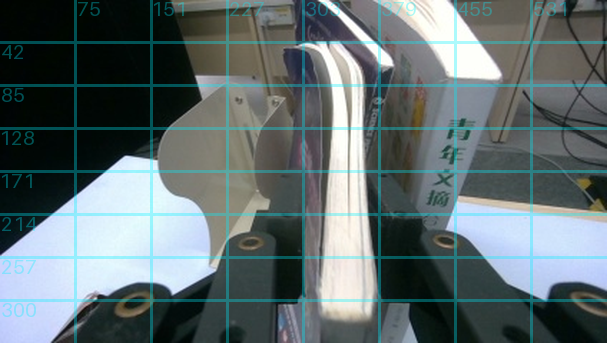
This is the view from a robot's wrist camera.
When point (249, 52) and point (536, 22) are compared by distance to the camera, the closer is point (536, 22).
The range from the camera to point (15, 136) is 1073 mm.
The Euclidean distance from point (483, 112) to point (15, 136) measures 1440 mm.
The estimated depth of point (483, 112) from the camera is 106 mm.
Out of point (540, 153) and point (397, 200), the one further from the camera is point (540, 153).
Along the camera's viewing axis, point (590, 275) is 308 mm out.
